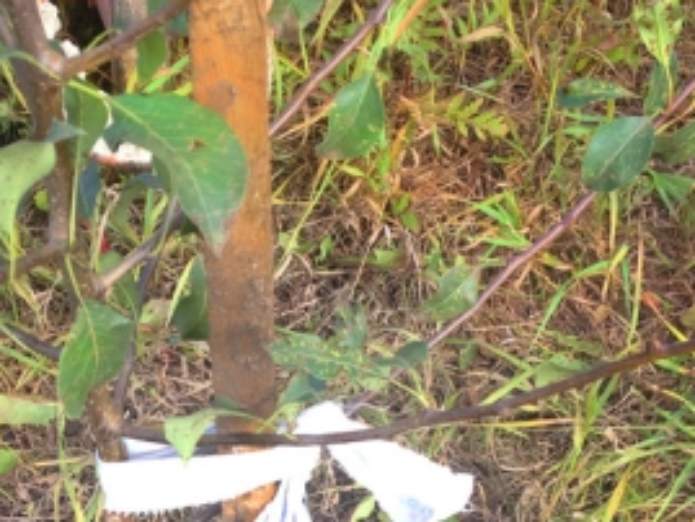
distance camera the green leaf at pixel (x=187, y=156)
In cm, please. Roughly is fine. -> 71
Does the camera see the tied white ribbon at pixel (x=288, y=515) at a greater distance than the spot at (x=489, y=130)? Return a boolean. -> False
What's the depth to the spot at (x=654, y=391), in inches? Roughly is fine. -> 52
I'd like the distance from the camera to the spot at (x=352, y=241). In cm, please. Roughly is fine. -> 141
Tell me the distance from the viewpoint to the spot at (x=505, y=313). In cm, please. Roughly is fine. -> 136
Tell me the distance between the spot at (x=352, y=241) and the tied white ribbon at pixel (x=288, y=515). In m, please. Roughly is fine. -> 0.52
